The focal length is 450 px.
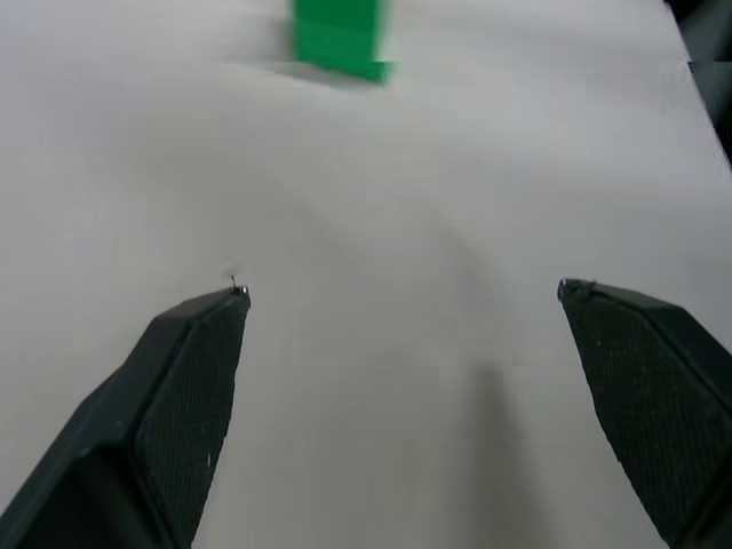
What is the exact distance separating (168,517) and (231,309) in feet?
0.127

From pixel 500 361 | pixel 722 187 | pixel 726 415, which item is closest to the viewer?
pixel 726 415

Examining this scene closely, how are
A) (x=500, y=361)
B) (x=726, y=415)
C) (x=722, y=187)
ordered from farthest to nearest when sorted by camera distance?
(x=722, y=187) > (x=500, y=361) > (x=726, y=415)

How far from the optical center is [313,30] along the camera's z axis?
180 mm

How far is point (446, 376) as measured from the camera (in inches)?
4.82

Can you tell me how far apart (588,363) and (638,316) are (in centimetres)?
1.9

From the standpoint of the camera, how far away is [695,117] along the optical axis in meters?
0.202

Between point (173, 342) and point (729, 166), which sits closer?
point (173, 342)

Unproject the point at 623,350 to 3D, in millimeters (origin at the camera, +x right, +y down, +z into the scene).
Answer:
(45, 13, 77)

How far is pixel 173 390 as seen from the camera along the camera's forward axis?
0.063 metres

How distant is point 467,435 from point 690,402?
6.0 centimetres

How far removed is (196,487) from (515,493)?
74 mm

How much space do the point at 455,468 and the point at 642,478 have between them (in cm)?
4.6

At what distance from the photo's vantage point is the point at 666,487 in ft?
0.218

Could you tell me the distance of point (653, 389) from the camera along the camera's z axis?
0.228 ft

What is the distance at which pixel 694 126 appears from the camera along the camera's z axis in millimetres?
199

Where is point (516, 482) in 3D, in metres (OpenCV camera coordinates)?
(0.036, 0.049, 0.107)

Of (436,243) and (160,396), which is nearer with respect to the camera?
(160,396)

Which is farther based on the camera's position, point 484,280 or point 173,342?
point 484,280

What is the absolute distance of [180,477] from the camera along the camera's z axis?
64 mm

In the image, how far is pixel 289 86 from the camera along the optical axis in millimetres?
196

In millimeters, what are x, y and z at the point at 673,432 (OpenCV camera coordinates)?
(45, 23, 65)
